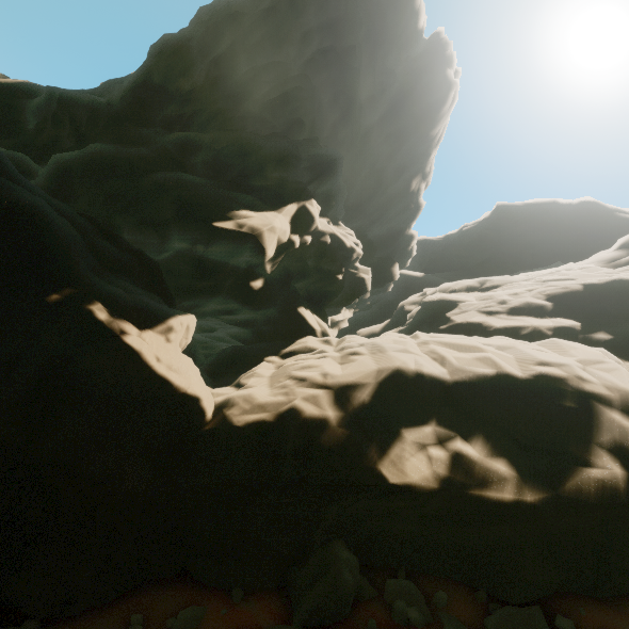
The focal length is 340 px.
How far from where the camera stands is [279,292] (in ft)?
44.3

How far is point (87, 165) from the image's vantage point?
11954 mm

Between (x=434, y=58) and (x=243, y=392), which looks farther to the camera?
(x=434, y=58)

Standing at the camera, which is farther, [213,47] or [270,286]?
[213,47]

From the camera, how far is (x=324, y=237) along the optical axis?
15603mm

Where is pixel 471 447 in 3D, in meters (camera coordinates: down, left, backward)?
(2.97, -3.51, -7.59)

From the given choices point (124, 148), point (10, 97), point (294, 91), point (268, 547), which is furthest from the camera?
point (10, 97)

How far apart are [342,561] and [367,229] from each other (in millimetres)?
25894

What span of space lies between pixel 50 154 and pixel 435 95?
24109mm

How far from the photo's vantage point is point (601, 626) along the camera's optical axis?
6.16 metres

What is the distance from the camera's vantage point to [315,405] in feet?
26.2

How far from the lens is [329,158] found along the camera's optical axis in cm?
1450

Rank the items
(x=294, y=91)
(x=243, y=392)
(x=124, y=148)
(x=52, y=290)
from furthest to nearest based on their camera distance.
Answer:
(x=294, y=91) → (x=124, y=148) → (x=243, y=392) → (x=52, y=290)

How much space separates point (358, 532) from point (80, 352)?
7365 mm

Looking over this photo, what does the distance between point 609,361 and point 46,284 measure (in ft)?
47.4

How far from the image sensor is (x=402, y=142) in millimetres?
24449

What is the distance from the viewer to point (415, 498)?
6.90 m

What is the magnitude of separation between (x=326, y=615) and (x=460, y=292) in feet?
56.6

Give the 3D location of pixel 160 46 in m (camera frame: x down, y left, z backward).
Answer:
(-14.51, 8.35, -18.68)

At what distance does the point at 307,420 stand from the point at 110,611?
5511 millimetres

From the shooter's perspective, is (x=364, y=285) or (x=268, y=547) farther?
(x=364, y=285)

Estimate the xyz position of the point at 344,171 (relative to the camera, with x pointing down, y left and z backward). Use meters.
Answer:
(-9.19, -1.95, -22.09)

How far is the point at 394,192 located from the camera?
27866 mm
